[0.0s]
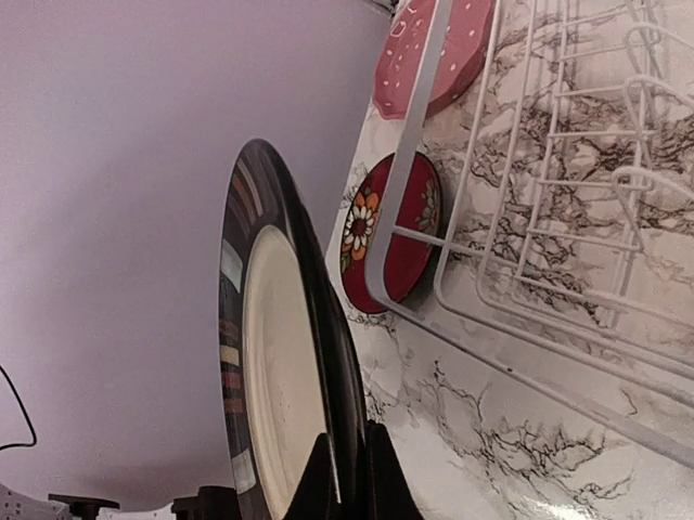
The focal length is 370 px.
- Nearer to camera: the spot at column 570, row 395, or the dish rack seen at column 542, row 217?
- The spot at column 570, row 395.
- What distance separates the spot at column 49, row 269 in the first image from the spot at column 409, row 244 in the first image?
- 18.4 inches.
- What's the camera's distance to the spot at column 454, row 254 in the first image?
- 11.2 inches.
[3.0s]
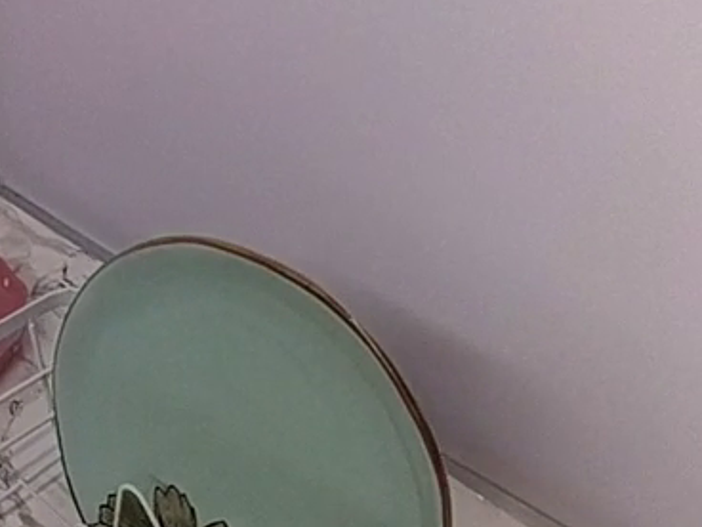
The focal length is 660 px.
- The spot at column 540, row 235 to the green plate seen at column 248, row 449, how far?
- 7.4 inches.
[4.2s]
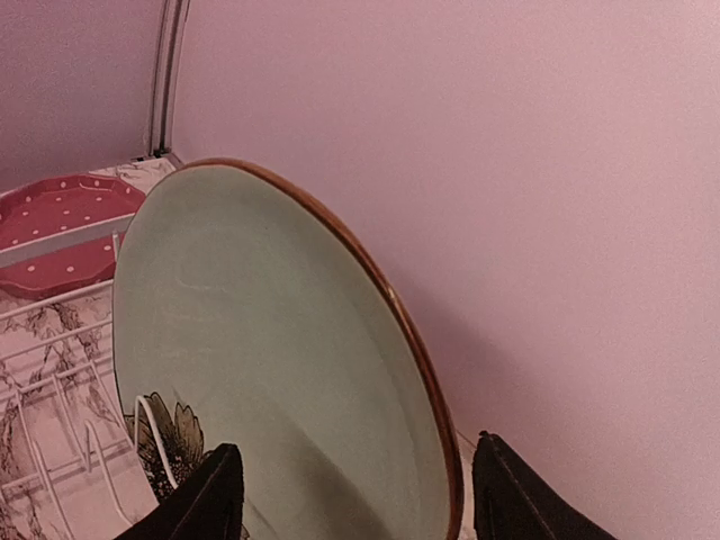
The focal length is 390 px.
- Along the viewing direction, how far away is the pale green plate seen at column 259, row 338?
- 4.7 inches.
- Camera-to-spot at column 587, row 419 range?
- 8.5 inches.
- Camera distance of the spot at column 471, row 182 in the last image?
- 9.4 inches.
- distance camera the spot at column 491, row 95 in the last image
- 8.3 inches.
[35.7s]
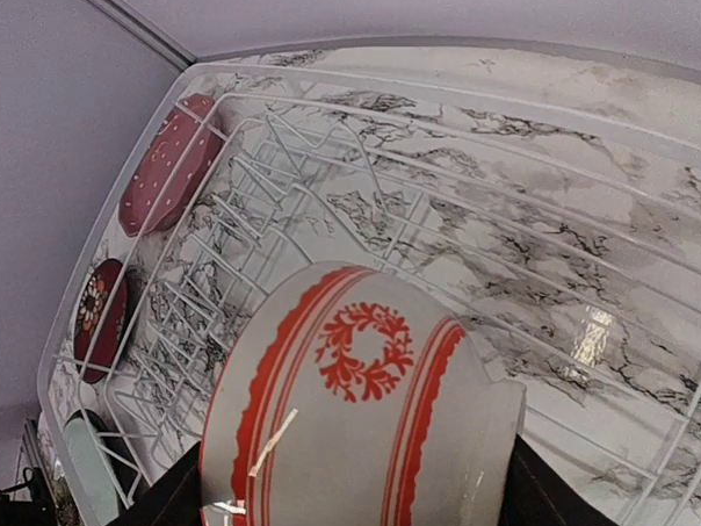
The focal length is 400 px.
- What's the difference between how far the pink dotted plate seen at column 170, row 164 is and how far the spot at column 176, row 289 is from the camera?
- 3.0 inches.
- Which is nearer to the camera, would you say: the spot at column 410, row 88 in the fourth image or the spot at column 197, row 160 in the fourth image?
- The spot at column 410, row 88 in the fourth image.
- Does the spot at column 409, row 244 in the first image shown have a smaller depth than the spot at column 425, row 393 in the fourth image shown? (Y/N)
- N.
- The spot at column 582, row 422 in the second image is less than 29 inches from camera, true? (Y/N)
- Y.
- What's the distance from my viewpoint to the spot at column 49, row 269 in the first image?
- 16.1 inches.
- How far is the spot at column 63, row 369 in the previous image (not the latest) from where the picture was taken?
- 8.8 inches.
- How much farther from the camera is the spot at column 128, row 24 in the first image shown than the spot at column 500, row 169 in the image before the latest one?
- 6.8 inches.
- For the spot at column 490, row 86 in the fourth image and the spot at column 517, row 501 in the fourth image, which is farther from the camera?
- The spot at column 490, row 86 in the fourth image.
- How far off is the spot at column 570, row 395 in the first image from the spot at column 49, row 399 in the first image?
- 25.3 inches.
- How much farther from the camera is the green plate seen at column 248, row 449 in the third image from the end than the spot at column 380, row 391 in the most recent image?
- 6.5 inches.
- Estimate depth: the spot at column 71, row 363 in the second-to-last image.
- 9.0 inches.
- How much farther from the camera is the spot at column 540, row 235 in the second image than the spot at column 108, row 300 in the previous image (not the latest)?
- 2.1 inches.
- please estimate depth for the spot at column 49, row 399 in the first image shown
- 16.8 inches.
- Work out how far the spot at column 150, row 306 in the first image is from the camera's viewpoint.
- 18.8 inches.
